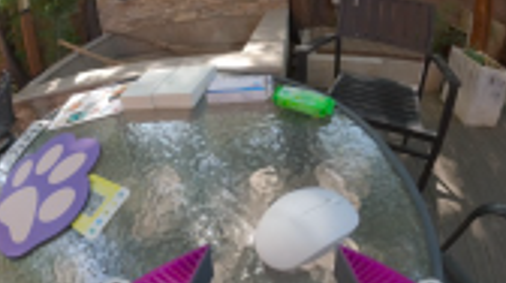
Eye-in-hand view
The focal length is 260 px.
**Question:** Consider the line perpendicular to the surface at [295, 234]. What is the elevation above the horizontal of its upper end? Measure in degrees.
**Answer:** 61

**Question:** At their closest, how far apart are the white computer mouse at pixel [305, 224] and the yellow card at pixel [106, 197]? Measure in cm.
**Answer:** 16.2

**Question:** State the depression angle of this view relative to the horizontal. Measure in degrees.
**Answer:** 37

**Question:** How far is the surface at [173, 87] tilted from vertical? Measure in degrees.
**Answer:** 88

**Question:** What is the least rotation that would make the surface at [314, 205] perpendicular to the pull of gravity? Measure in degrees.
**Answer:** 6

